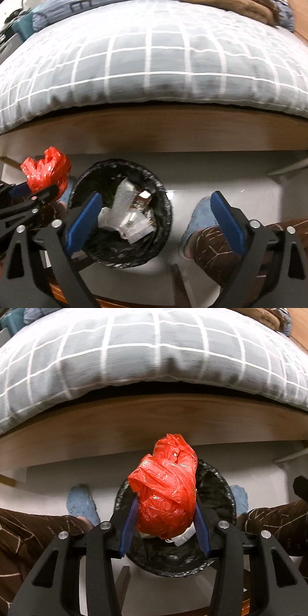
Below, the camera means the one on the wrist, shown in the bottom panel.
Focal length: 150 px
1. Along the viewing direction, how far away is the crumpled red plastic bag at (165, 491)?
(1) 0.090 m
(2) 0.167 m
1
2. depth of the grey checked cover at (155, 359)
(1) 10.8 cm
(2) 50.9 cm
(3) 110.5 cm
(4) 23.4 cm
1
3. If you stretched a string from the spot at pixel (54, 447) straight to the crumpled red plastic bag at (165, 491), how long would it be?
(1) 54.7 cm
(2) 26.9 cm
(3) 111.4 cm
2
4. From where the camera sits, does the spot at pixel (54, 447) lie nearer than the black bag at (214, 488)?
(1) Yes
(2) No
1
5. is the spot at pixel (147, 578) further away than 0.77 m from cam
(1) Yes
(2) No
2
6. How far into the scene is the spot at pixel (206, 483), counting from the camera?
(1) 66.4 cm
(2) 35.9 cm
2
